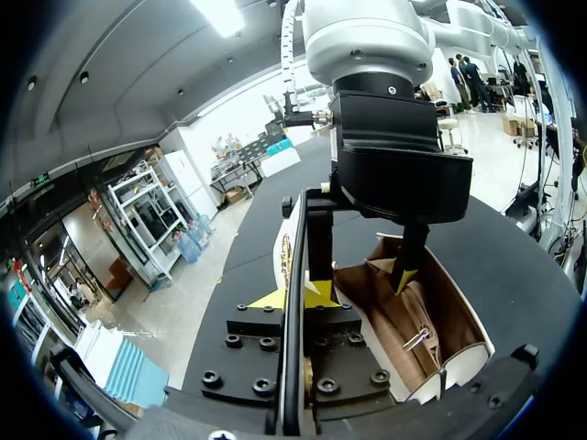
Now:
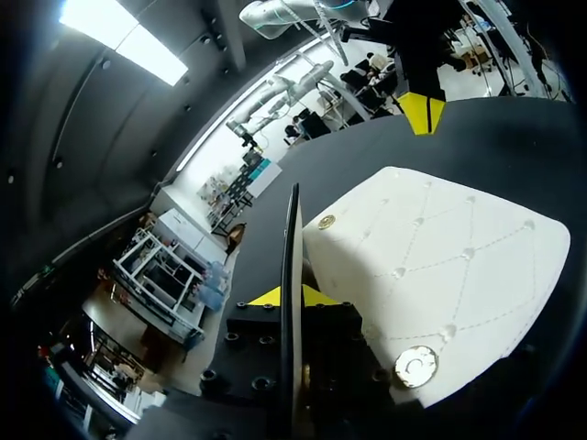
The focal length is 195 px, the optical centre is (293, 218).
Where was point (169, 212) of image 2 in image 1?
[176, 152]
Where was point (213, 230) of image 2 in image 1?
[212, 183]
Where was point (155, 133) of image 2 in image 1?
[189, 73]
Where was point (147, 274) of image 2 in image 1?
[136, 207]
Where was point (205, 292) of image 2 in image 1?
[186, 243]
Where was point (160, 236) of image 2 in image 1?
[161, 173]
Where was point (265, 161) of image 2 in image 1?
[286, 141]
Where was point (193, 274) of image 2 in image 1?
[180, 220]
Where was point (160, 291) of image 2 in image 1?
[143, 228]
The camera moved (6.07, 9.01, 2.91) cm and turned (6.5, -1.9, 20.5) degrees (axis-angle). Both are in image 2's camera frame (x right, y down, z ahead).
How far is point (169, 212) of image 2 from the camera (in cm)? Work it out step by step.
In image 1: (176, 152)
Lens distortion: too large to triangulate
Depth ≈ 457.9 cm
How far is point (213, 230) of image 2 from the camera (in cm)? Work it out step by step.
In image 1: (212, 183)
Lens distortion: too large to triangulate
Depth ≈ 556.5 cm
